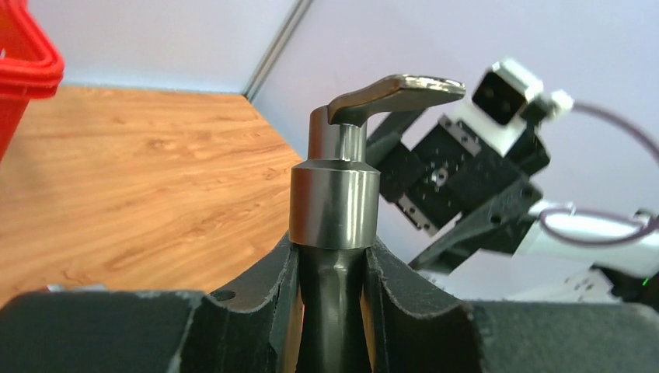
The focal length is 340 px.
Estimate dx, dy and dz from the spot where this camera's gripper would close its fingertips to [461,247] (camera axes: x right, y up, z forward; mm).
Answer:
(103, -29, 122)

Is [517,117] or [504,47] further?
[504,47]

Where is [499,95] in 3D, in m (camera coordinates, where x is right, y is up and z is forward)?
(0.133, 0.076, 0.270)

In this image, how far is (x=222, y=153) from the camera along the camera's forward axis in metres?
0.698

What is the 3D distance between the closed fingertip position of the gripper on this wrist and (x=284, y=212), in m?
0.552

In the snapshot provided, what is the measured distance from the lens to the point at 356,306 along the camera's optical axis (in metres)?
0.106

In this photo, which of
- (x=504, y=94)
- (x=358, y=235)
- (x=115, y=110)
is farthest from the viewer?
(x=115, y=110)

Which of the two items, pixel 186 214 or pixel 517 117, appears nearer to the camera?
pixel 517 117

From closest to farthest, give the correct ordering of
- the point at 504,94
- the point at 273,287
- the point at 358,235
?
the point at 273,287
the point at 358,235
the point at 504,94

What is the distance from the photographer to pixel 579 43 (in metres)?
0.638

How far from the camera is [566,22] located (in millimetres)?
640

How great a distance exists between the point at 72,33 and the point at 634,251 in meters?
0.860

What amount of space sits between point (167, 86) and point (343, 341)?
0.810 meters

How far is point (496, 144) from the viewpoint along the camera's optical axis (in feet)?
0.947

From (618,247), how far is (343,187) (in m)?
0.452

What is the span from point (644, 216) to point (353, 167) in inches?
20.59

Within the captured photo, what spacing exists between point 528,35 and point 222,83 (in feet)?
2.357

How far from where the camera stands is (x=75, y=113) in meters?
0.533

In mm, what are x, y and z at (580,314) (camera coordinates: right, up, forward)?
(25, -12, 33)

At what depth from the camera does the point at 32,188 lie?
410 millimetres

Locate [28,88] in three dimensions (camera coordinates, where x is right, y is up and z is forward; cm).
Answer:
(-20.9, 6.9, 22.6)

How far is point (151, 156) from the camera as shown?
570 millimetres

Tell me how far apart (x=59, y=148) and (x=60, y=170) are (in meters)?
0.045

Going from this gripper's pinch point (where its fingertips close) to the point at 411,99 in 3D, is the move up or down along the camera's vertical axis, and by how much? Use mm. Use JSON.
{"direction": "up", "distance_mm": 45}

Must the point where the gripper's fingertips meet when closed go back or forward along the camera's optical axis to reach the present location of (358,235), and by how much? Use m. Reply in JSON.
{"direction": "back", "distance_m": 0.045}

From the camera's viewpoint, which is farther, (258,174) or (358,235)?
(258,174)

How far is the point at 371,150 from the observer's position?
28.3 centimetres
